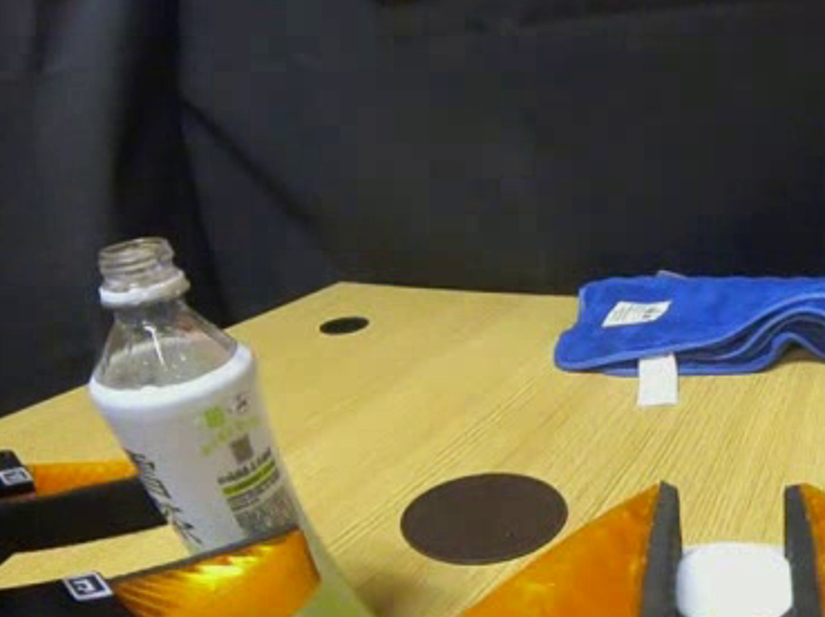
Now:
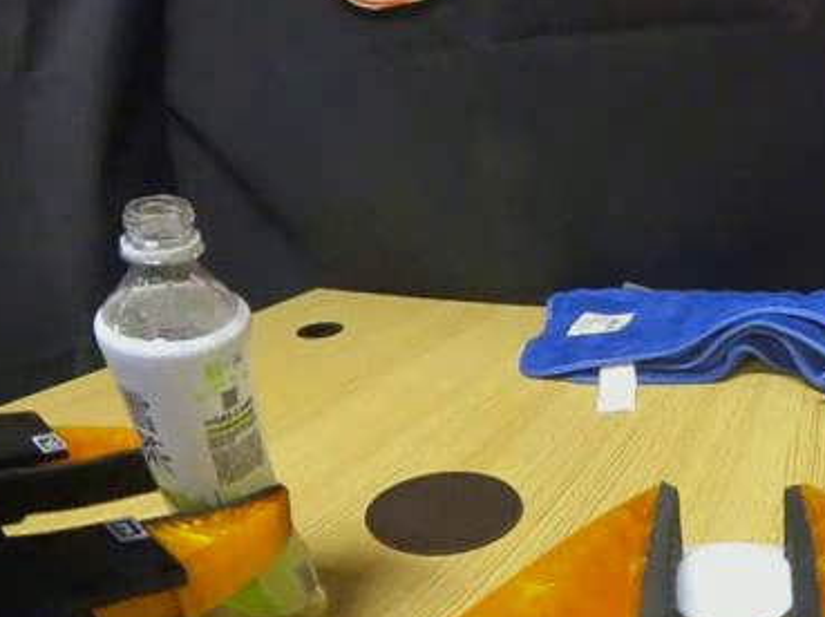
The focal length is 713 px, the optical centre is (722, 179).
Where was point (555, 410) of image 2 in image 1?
[594, 404]
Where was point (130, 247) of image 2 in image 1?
moved
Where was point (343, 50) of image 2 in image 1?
[363, 37]
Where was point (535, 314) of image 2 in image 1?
[568, 304]
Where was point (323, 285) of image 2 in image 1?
[346, 278]
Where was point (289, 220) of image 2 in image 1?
[309, 213]
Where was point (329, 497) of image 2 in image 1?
[361, 504]
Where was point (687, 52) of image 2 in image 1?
[722, 31]
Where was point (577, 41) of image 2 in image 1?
[608, 22]
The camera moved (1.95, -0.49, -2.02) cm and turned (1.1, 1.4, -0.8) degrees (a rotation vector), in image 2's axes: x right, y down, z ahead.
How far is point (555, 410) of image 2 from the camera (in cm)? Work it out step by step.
Same point in image 1: (594, 404)
Lens distortion: too large to triangulate
Depth ≈ 50.9 cm
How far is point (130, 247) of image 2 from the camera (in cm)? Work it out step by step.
Same point in image 1: it moved, so can't triangulate
Depth ≈ 18.5 cm
